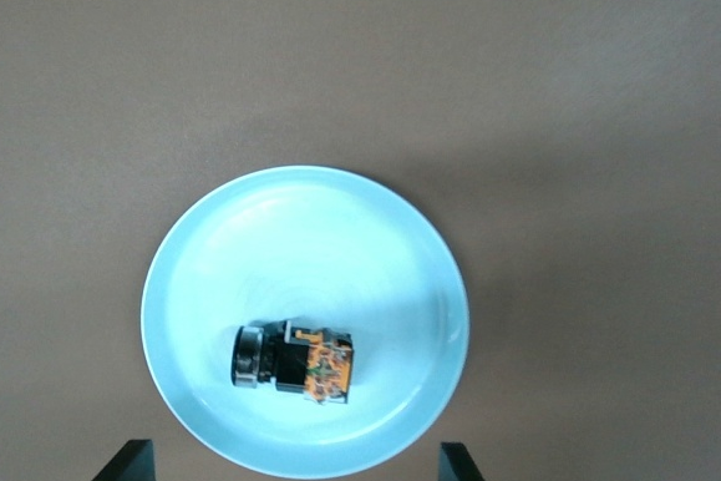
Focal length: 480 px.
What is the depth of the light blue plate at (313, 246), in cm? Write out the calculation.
Actual size ≈ 18.4 cm
Edges: (142, 322), (467, 322)
Size in pixels = 467 - 142 = 325 px
Depth = focal length · actual size / size in pixels = 480 · 18.4 / 325 = 27.2 cm
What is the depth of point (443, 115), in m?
0.265
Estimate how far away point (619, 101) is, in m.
0.260
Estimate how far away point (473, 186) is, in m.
0.273
